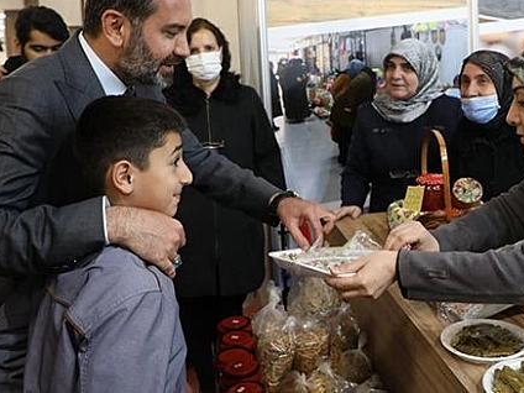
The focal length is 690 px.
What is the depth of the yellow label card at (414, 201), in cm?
195.0
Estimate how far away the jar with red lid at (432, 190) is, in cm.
198.3
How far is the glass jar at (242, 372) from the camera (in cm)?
160.6
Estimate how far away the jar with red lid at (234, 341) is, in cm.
173.8
